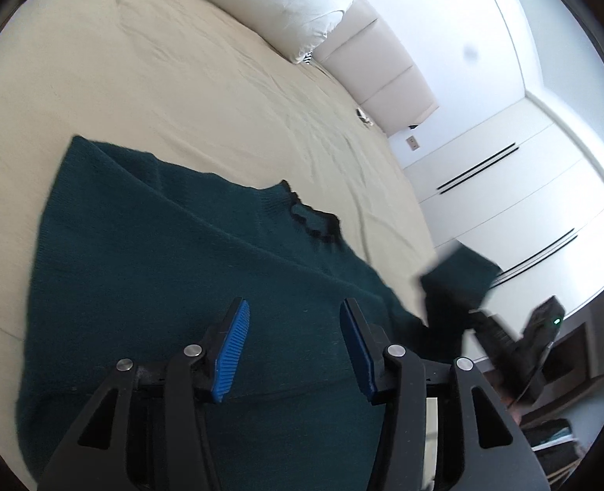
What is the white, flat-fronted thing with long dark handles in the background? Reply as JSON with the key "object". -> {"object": "cabinet"}
Is the dark green knit sweater at [164, 264] more distant from the camera than 6 cm? Yes or no? -> Yes
What distance is the black frilled collar at [316, 225] from the camera at? I need it in cm. -> 27.3
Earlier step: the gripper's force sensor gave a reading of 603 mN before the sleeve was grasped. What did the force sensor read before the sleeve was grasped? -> The force sensor read 603 mN.
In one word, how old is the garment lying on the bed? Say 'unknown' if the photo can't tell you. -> Unknown
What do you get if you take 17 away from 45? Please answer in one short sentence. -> Taking 17 away from 45 leaves 28.
please estimate depth for the point at [233, 286]
I need it in cm. -> 15.3
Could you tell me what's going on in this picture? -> A dark green garment is spread out on a beige bed while black grippers reach in, one of them at the right holding up part of the garment, with white cabinets in the background.
Figure out the depth difference between the padded headboard at [379, 77] and the closer beige bed at [184, 89]
I need it in cm. -> 110.3
